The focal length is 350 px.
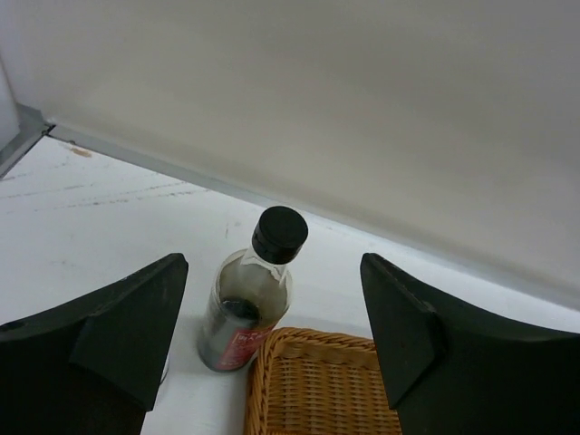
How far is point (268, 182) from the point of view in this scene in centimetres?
55.4

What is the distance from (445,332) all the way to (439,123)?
0.401 m

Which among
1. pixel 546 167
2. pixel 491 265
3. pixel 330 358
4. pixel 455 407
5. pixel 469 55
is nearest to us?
pixel 455 407

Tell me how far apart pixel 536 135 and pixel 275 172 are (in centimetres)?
33.2

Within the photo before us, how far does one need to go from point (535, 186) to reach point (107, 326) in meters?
0.533

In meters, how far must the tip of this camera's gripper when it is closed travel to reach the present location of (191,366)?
0.288

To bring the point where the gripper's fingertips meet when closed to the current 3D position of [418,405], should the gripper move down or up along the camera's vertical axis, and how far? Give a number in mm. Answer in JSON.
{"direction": "down", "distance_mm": 29}

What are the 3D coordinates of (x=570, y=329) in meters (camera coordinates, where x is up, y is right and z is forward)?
(-0.178, 0.477, 0.581)

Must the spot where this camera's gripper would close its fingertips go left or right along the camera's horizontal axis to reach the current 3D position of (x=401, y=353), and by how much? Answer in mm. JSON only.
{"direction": "right", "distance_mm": 38}

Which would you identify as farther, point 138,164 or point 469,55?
point 138,164

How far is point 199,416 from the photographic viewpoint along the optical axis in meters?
0.358

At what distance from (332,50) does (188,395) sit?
39.3cm

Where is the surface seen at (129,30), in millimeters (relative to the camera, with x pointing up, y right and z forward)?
(218, -175, 397)

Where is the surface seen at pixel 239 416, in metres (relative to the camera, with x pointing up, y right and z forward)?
(-0.204, -0.046, 0.369)

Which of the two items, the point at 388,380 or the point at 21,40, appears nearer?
the point at 388,380

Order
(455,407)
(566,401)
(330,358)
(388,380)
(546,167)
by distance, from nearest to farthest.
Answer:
(566,401), (455,407), (388,380), (330,358), (546,167)

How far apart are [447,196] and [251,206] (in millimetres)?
286

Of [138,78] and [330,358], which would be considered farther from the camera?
[138,78]

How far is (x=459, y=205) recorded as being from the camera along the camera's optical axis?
51.4 centimetres

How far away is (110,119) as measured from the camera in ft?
1.668

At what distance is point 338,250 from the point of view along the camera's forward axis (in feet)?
1.751

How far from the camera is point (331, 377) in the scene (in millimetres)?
409

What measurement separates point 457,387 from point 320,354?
1.153 feet

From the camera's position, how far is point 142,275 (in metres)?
0.114

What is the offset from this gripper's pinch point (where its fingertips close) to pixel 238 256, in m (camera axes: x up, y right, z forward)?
(-0.009, -0.029, 0.118)

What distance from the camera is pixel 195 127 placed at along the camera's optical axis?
49.2 centimetres

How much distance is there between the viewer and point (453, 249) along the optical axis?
0.598 m
